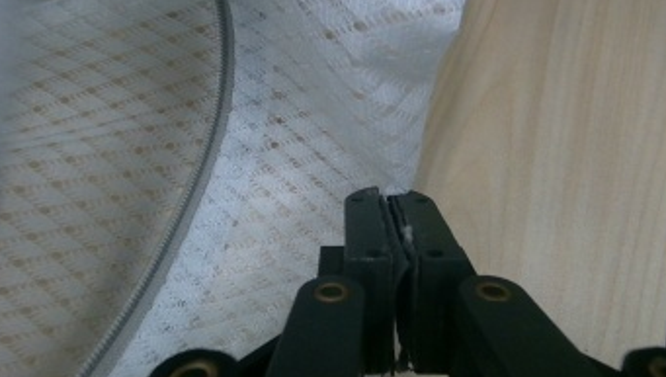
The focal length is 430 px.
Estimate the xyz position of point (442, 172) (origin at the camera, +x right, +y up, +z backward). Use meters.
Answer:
(0.032, 0.005, -0.122)

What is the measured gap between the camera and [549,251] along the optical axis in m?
0.116

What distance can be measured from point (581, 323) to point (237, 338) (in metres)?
0.090

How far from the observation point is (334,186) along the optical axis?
0.351 ft

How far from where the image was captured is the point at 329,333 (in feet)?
0.203

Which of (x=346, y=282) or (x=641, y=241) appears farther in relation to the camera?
(x=641, y=241)

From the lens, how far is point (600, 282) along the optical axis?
0.113 meters

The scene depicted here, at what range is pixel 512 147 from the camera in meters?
0.125

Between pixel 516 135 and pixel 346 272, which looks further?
pixel 516 135

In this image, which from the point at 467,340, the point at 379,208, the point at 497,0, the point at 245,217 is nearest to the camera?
the point at 467,340

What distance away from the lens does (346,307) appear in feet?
0.220

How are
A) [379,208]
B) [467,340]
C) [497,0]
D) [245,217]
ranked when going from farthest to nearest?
[497,0] → [245,217] → [379,208] → [467,340]

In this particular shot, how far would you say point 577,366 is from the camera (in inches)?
2.06

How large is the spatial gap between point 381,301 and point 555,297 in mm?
62

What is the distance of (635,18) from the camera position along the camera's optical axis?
0.470 ft

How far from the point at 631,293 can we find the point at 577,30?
8.8 cm

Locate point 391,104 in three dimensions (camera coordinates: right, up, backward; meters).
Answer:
(0.017, 0.025, -0.125)

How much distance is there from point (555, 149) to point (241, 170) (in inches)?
3.69

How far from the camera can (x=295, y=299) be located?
0.070m

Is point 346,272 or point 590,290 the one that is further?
point 590,290

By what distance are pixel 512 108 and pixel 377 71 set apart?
0.044 metres

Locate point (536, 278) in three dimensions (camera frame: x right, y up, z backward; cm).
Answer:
(5.6, -2.5, -11.3)
